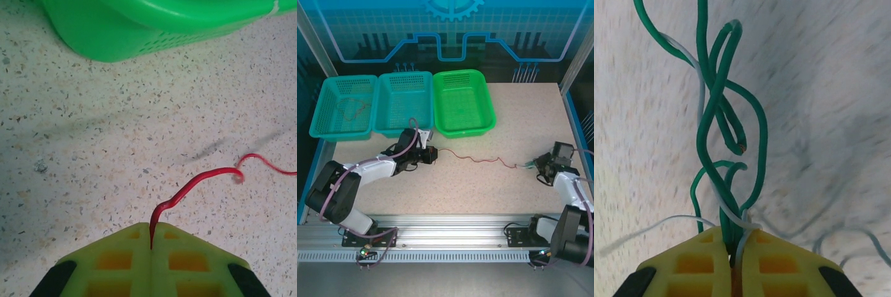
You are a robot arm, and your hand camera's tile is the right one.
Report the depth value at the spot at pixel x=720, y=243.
7.7 centimetres
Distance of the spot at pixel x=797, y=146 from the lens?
13.0 centimetres
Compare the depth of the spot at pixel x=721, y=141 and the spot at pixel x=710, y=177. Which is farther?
The spot at pixel x=721, y=141
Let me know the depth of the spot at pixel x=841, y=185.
12.2 centimetres
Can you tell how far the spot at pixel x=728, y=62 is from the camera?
7.2 centimetres
